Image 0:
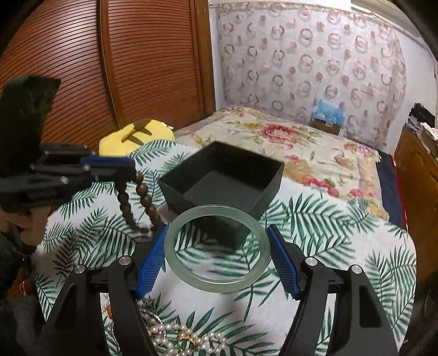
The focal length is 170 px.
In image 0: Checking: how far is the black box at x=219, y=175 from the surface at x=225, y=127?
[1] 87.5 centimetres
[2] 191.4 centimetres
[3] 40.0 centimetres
1
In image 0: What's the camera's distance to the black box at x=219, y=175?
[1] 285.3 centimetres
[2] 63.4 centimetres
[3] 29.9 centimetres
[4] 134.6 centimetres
3
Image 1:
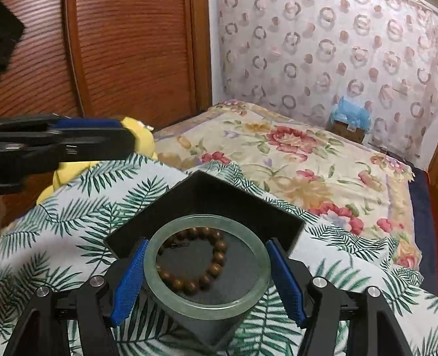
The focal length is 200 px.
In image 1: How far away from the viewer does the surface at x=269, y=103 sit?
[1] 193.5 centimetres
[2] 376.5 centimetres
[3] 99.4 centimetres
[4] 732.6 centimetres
1
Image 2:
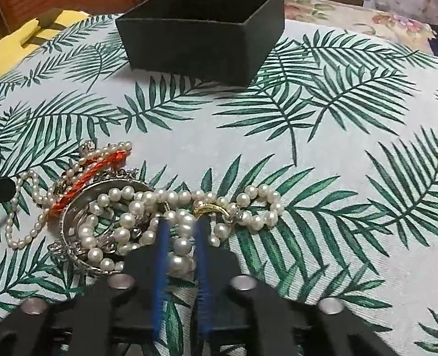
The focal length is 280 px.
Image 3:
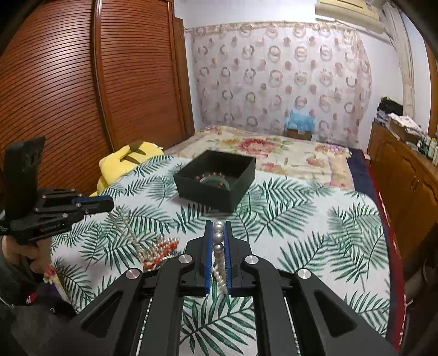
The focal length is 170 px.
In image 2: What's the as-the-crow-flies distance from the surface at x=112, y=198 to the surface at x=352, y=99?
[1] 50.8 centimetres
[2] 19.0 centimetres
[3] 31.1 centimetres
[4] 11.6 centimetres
2
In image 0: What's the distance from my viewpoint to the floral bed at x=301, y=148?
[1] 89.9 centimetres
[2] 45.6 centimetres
1
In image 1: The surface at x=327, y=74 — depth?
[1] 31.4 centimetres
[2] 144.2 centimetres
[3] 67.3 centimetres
2
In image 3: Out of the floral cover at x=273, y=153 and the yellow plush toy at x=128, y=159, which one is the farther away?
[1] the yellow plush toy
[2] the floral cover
2
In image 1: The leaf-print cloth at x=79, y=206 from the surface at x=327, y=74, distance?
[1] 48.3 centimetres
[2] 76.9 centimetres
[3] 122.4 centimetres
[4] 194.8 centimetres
4
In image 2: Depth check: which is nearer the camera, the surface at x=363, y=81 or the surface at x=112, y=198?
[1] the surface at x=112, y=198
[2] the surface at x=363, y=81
1
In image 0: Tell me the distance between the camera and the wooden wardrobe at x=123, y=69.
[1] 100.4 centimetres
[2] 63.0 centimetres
2
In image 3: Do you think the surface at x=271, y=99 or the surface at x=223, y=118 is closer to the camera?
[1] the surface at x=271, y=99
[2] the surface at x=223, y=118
1
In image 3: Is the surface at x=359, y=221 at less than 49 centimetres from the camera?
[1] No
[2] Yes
2
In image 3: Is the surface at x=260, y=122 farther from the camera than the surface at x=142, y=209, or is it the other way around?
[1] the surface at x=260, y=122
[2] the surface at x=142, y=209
1
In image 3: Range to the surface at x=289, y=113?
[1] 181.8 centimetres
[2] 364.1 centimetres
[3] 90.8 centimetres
1
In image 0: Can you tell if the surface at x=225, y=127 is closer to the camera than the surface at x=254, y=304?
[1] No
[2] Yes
1
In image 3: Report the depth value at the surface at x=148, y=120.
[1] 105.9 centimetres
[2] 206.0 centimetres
1
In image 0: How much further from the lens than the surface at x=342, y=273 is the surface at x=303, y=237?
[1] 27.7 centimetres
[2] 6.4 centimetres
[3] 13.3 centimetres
3
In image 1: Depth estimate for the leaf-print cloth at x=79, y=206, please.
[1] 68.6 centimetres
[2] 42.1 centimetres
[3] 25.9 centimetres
3
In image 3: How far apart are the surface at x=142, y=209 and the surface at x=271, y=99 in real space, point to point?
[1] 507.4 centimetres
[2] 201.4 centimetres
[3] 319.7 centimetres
2
